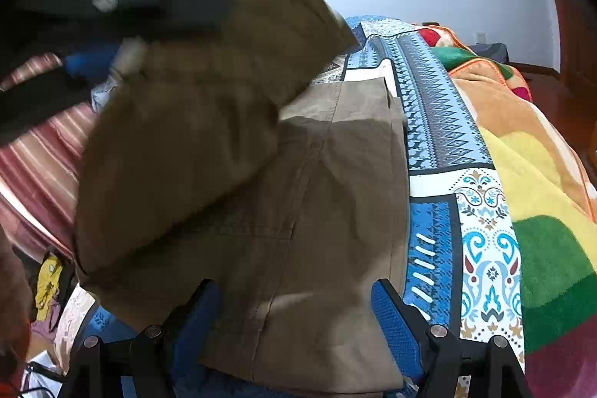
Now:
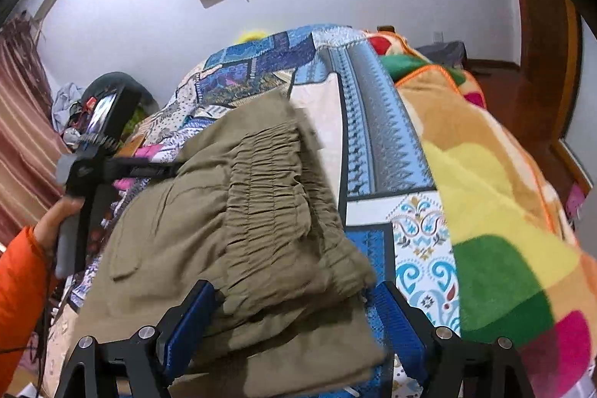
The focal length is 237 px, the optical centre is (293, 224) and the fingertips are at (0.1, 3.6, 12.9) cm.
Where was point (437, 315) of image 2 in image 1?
[500, 289]
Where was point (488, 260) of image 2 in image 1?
[545, 239]
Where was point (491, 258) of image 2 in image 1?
[548, 237]
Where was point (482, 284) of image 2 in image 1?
[541, 261]
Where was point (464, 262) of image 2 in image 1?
[524, 239]
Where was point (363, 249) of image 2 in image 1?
[428, 219]
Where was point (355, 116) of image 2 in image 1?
[410, 99]
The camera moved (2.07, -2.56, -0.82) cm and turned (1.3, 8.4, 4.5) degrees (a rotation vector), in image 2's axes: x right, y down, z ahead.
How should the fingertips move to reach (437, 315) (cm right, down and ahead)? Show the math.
Match in image 1: (500, 289)
Lens distortion: too large to triangulate
Depth ≈ 11.6 cm
Right of the camera ≈ 8.7 cm
Down from the camera ≈ 5.5 cm
Offset = (right, down, depth) - fingertips = (8.7, 5.5, 11.6) - (0.1, 3.6, 12.9) = (8.6, 1.9, -1.3) cm
Between the fingers? no
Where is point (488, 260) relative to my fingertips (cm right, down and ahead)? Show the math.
Match in image 1: (545, 239)
Lens distortion: too large to triangulate
Depth ≈ 11.8 cm
Right of the camera ≈ 13.1 cm
Down from the camera ≈ 2.5 cm
Offset = (right, down, depth) - fingertips = (13.1, 2.5, 11.8) - (0.1, 3.6, 12.9) = (13.0, -1.1, -1.1) cm
Between the fingers? no
